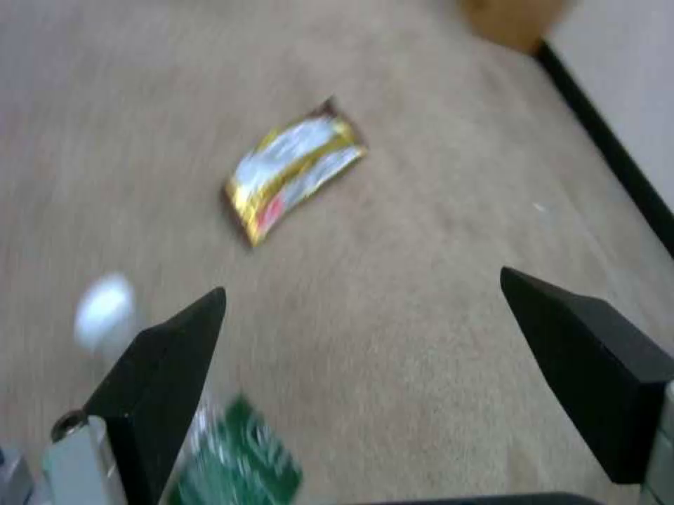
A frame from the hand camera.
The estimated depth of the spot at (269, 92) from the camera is 41.3 cm.
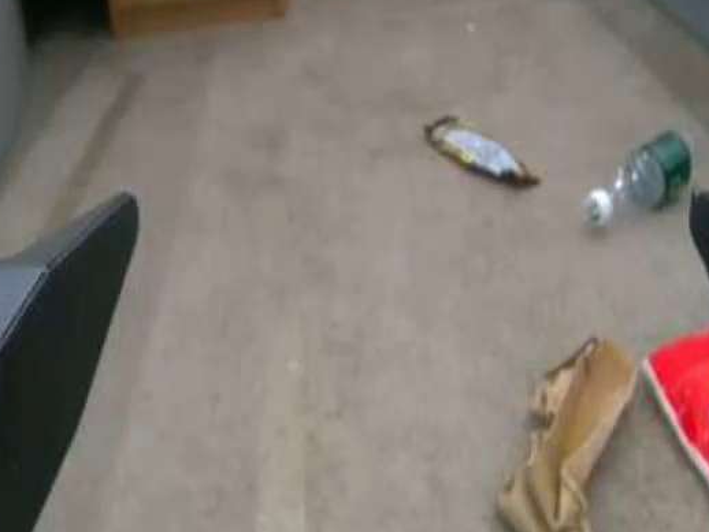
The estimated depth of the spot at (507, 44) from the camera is 130.1 cm.
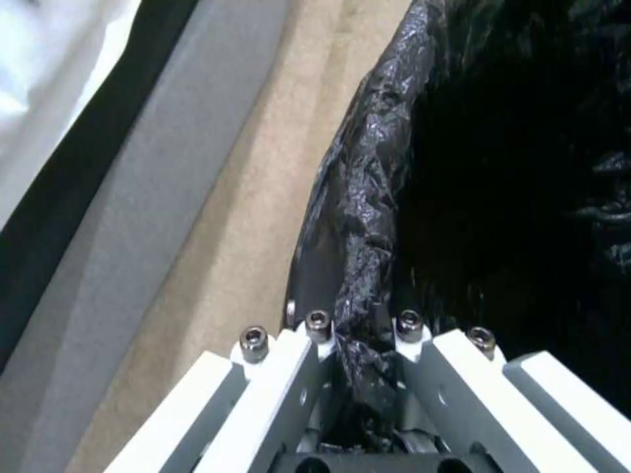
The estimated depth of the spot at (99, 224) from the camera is 40.0 cm.
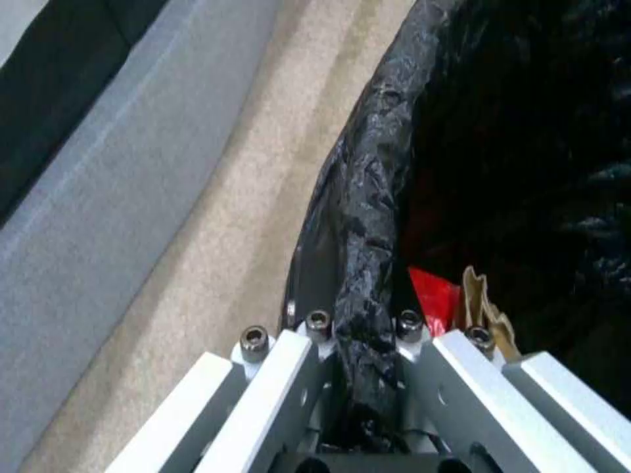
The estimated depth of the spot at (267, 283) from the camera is 46.0 cm.
